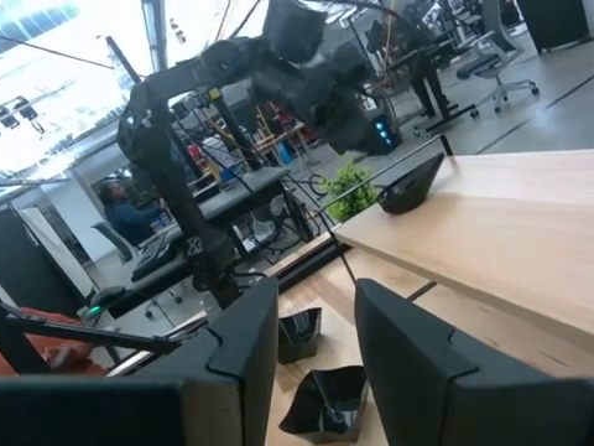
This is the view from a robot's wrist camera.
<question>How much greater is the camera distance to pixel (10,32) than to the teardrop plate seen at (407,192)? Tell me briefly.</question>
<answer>Depth-wise, pixel (10,32) exceeds the teardrop plate seen at (407,192) by 2.82 metres.</answer>
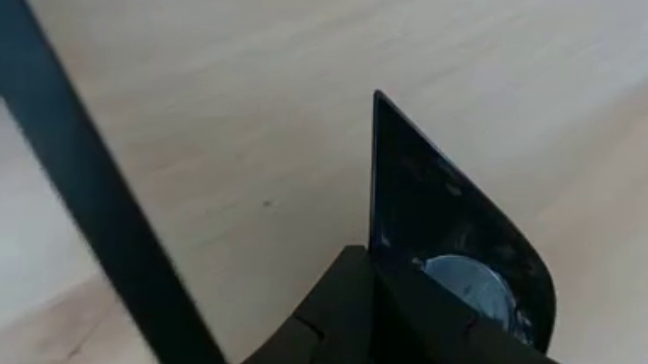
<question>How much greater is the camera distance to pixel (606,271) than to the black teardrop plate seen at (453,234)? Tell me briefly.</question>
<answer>Depth-wise, pixel (606,271) exceeds the black teardrop plate seen at (453,234) by 0.03 metres.</answer>
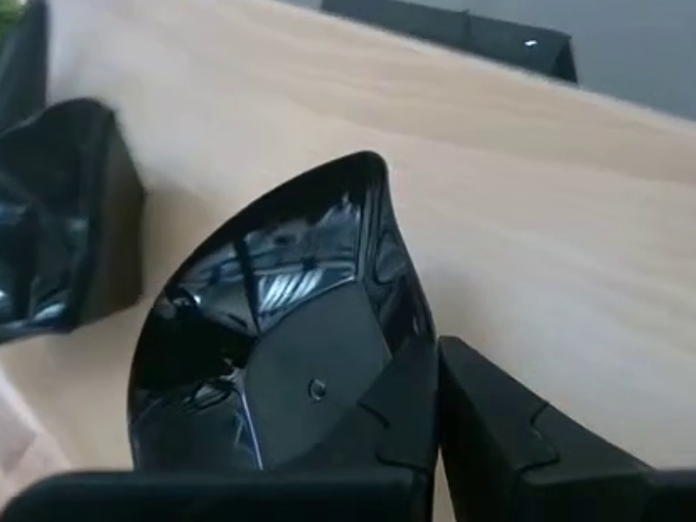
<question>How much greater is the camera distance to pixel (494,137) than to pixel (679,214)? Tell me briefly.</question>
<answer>Depth-wise, pixel (494,137) exceeds pixel (679,214) by 0.03 metres.</answer>
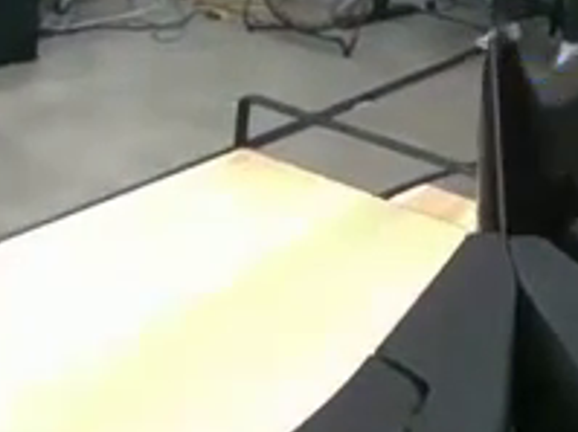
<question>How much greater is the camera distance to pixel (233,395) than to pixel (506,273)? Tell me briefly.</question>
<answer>Depth-wise, pixel (233,395) exceeds pixel (506,273) by 0.26 metres.</answer>
